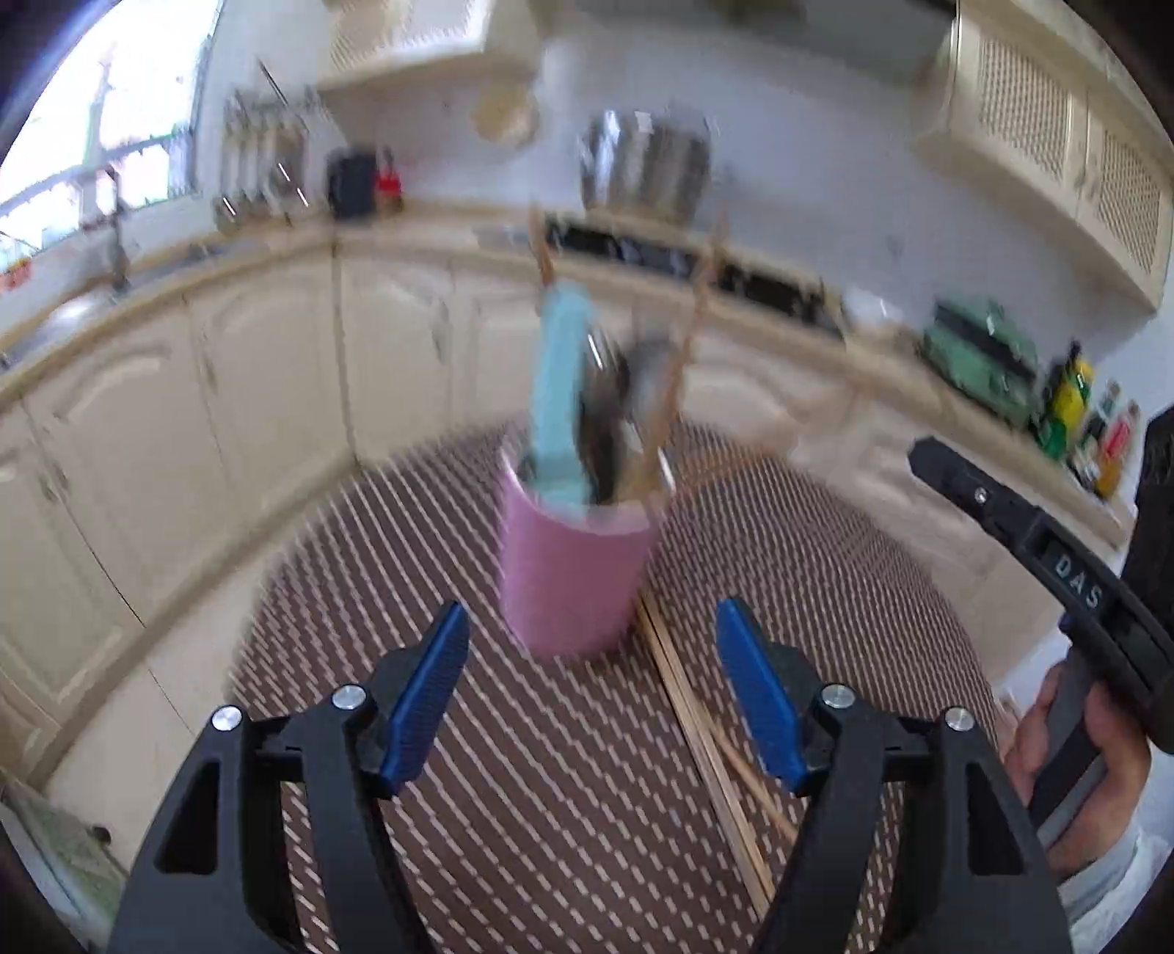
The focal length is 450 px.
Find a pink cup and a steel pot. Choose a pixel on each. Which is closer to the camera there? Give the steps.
Pink cup: pixel (572, 571), depth: about 21.1 cm
Steel pot: pixel (642, 164), depth: about 74.1 cm
Comparison: 21.1 < 74.1
Closer to the camera: pink cup
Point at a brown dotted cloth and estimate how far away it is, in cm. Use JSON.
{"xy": [556, 820], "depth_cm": 17.3}
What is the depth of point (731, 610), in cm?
11.0
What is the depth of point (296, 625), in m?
0.22
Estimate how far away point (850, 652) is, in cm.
27.6
